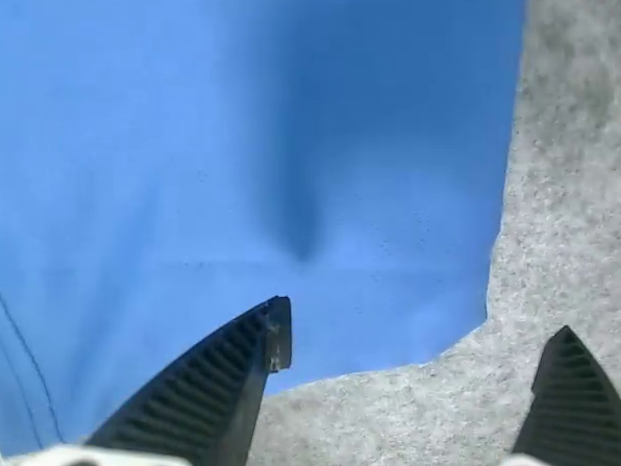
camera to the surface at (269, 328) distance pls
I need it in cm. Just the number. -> 11.8
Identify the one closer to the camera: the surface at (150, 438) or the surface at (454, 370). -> surface at (150, 438)
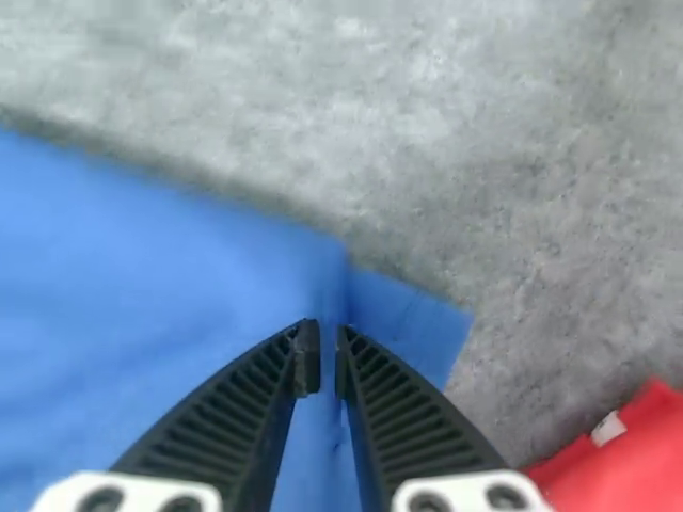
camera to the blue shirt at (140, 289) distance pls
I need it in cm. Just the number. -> 13.7
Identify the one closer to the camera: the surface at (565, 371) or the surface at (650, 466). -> surface at (650, 466)
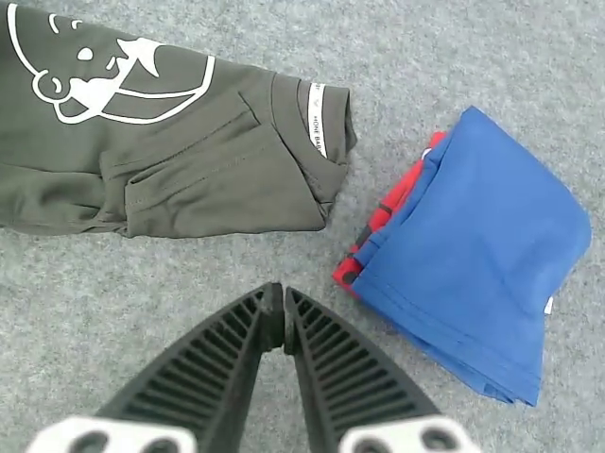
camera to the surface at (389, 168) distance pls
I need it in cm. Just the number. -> 34.5
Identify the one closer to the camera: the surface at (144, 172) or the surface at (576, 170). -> surface at (144, 172)
